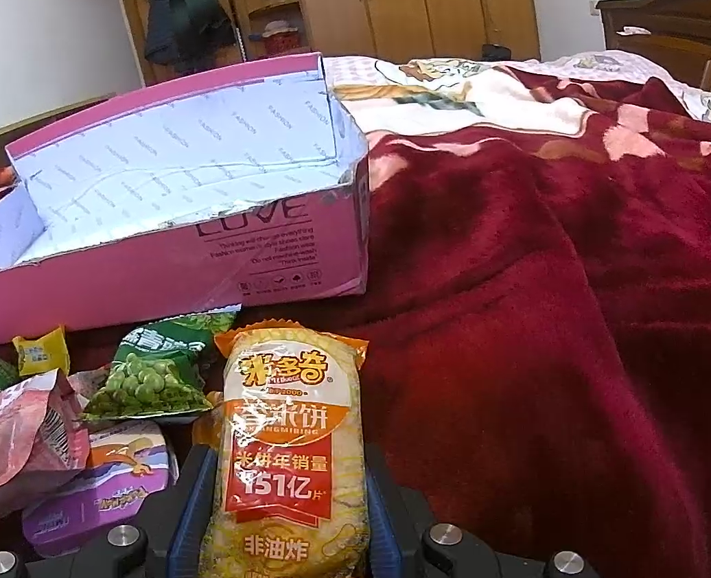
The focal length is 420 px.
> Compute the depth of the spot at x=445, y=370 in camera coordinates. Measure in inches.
Close to 5.4in.
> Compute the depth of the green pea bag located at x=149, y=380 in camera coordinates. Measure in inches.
Close to 5.1in.
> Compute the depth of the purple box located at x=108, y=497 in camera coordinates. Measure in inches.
Close to 3.9in.
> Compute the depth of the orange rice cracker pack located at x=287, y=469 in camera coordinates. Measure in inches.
Close to 3.6in.
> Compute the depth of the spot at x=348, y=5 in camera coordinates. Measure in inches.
Close to 93.4in.
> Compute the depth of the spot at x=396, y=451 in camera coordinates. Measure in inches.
Close to 4.6in.
